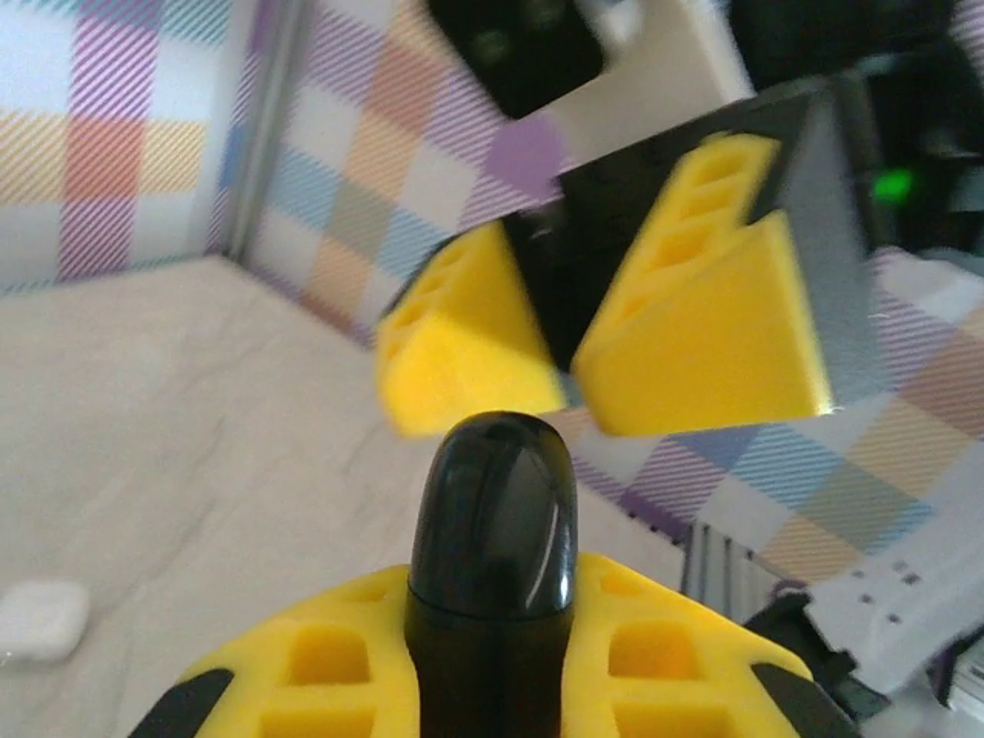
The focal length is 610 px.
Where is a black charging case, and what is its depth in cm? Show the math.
Location: (492, 508)
Edge pixels: (410, 571), (576, 581)
Apparent size = √((576 − 410)² + (581 − 571)²) = 166 px
True size ≈ 1.9 cm
Distance = focal length × true size / apparent size = 610 × 1.9 / 166 = 7.0 cm
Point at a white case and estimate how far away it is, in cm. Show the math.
Location: (39, 620)
Edge pixels: (46, 578), (46, 663)
Apparent size = 663 − 578 = 85 px
True size ≈ 4.7 cm
Distance = focal length × true size / apparent size = 610 × 4.7 / 85 = 33.7 cm
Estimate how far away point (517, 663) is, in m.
0.07
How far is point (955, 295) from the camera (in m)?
0.59
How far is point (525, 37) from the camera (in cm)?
14.3
